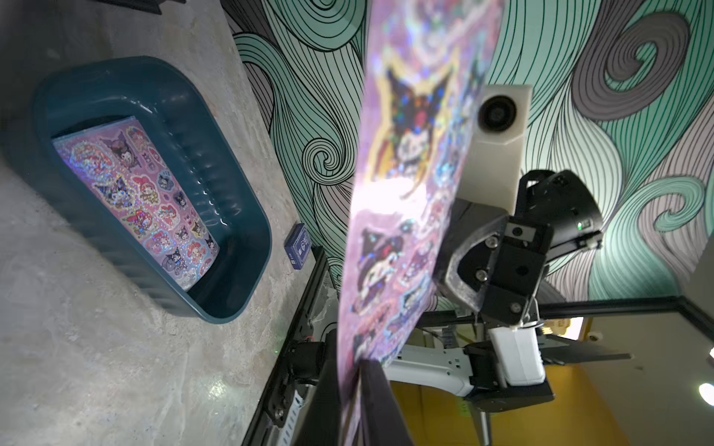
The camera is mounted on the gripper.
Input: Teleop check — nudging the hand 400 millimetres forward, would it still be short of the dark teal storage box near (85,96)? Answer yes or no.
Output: no
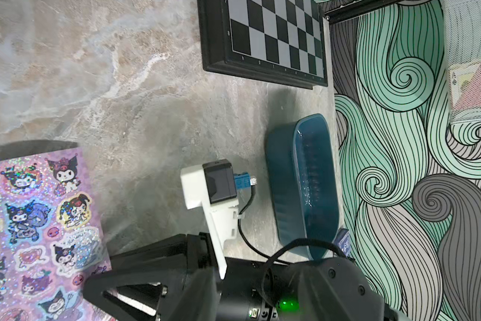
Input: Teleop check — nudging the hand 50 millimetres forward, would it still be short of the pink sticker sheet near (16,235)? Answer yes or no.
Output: yes
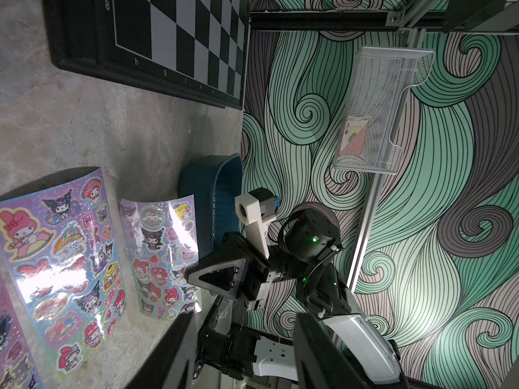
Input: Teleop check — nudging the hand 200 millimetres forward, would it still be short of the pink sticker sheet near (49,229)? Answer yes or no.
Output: no
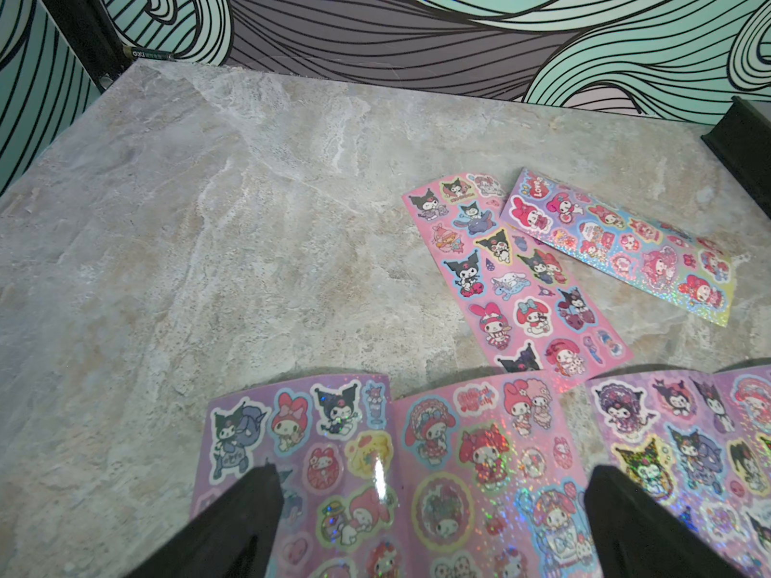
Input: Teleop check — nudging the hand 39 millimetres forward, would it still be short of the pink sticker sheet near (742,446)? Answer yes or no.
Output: yes
